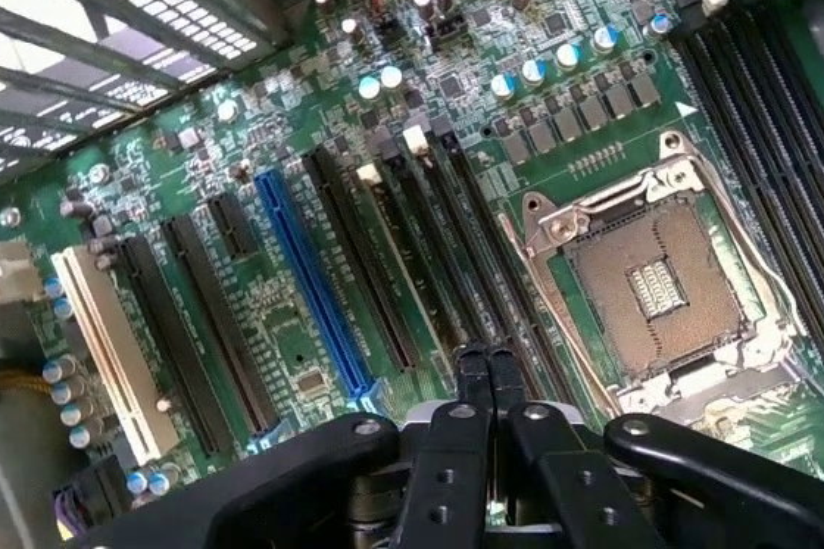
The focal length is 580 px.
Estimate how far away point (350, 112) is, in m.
0.223
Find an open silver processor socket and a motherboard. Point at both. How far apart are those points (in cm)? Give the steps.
Open silver processor socket: at (652, 286), depth ≈ 21.4 cm
Motherboard: at (561, 64), depth ≈ 21.0 cm
Offset across the image ≈ 8.8 cm
Depth offset = 21.4 − 21.0 = 0.4 cm
Distance = √(offset across the image² + depth offset²) = √(8.8² + 0.4²) = 8.8 cm
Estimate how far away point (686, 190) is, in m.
0.211
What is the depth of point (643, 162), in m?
0.216
